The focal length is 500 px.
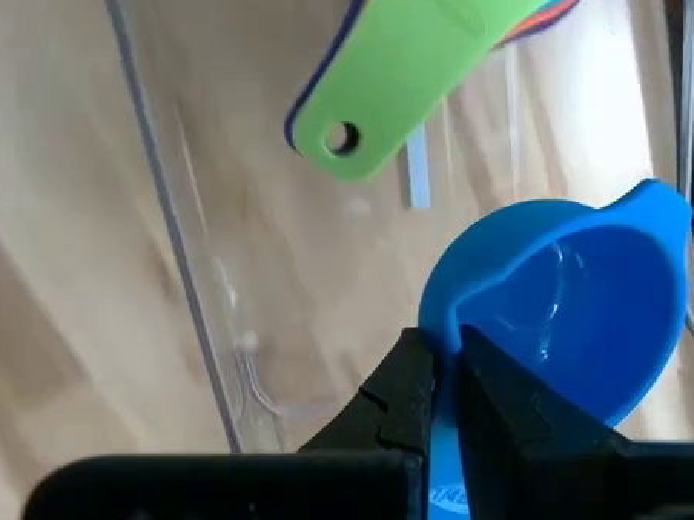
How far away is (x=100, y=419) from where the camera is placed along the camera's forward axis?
200mm

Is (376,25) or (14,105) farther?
(14,105)

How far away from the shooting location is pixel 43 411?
0.192m

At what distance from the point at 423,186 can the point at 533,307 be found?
0.109m

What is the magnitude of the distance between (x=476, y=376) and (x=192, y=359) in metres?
0.154

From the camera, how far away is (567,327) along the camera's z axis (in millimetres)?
125

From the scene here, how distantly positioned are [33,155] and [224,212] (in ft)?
0.209

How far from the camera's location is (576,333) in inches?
4.88

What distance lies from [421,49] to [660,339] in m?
0.090

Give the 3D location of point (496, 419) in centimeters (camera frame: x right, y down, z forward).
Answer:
(2.0, 2.1, 6.5)

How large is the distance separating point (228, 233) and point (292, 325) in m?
0.048

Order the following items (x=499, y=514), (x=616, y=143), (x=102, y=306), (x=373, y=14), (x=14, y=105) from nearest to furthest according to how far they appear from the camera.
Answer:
(x=499, y=514) → (x=373, y=14) → (x=14, y=105) → (x=102, y=306) → (x=616, y=143)

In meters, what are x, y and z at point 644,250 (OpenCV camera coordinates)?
(0.068, -0.002, 0.108)

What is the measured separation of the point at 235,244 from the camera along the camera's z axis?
0.202 m

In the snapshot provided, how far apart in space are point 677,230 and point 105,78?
179mm

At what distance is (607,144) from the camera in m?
0.252

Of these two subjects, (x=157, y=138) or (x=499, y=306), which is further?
(x=157, y=138)

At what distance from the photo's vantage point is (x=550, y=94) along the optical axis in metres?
0.234

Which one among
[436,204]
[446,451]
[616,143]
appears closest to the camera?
[446,451]

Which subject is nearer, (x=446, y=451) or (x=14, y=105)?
(x=446, y=451)

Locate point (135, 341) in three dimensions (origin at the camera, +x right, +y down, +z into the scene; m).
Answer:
(-0.080, 0.031, 0.198)

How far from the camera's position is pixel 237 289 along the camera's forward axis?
0.206 m

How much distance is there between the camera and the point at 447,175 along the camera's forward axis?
22.6cm
